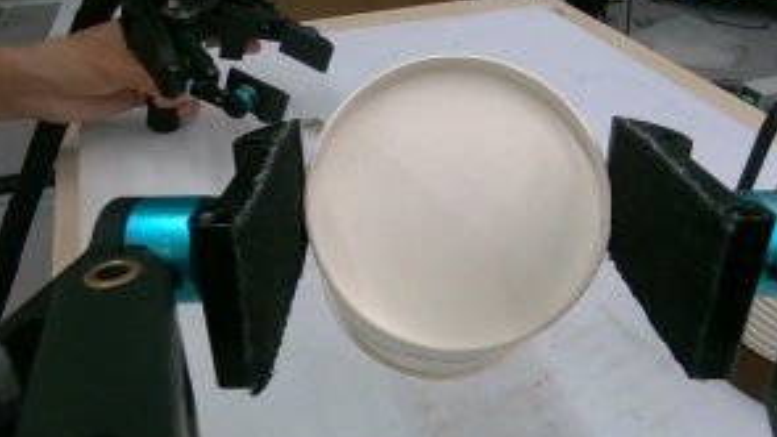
[request] Is the paper cup located at (456, 222)'s width under 4 centimeters? Reply YES or NO.
[reply] NO
[request] How far off is the paper cup located at (456, 222) from whoever took this picture?
[reply] Around 10.3 centimeters
